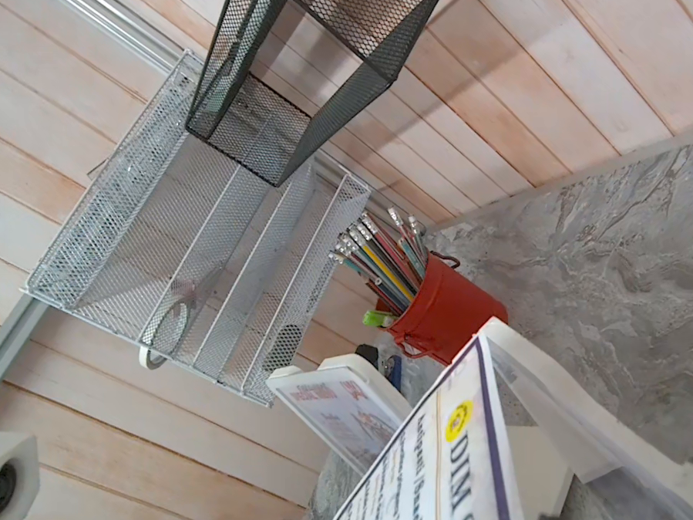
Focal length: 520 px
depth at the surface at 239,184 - 71.6 cm.
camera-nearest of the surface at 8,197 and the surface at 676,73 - The surface at 676,73.
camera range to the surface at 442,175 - 75.8 cm.
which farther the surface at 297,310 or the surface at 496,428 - The surface at 297,310.
